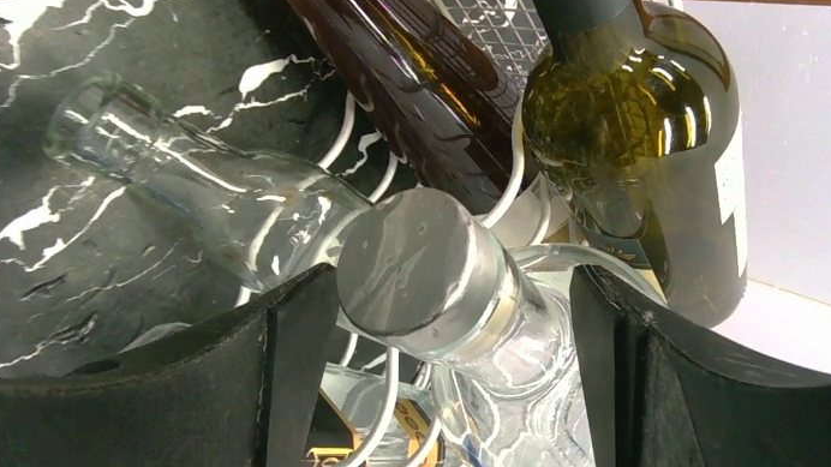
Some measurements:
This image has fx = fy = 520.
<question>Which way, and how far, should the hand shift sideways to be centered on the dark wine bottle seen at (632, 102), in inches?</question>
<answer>Right: 2.1 inches.</answer>
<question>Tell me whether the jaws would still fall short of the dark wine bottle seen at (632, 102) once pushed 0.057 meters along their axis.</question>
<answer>No.</answer>
